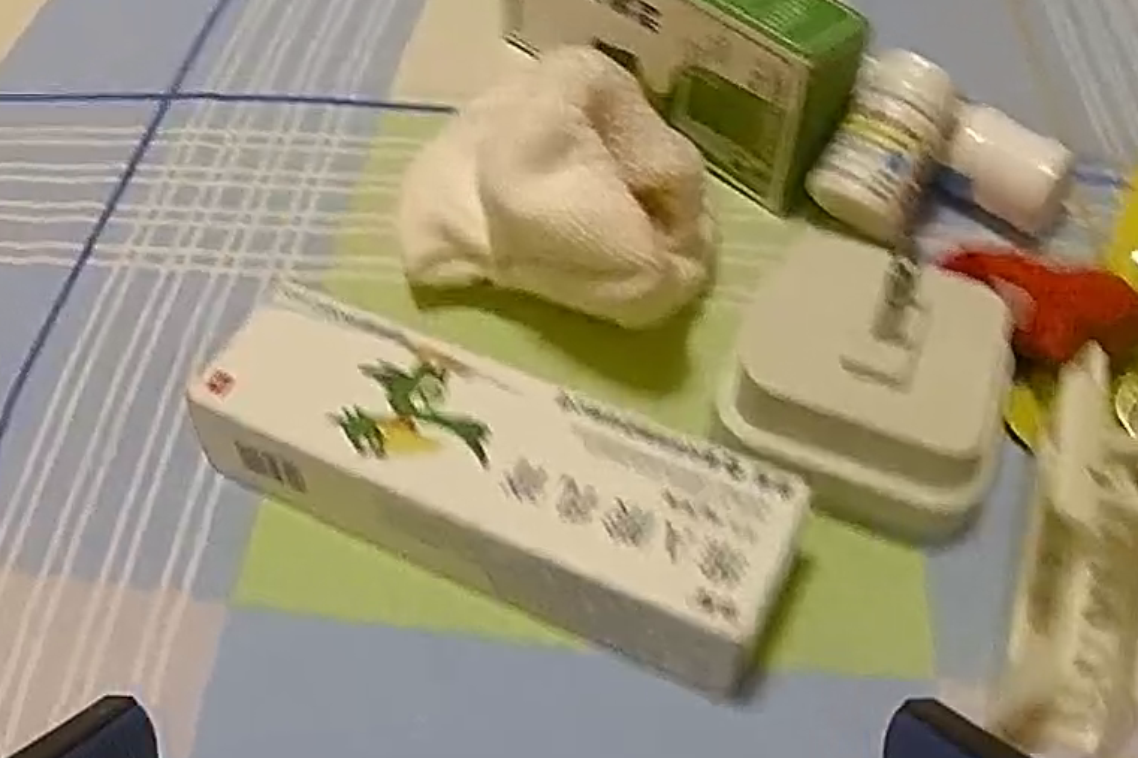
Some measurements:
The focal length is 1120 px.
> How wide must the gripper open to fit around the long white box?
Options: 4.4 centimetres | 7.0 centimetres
4.4 centimetres
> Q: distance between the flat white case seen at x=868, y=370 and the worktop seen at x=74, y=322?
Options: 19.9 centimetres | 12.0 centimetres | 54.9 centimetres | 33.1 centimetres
19.9 centimetres
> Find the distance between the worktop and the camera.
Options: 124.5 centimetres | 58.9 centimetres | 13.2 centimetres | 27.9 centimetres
27.9 centimetres
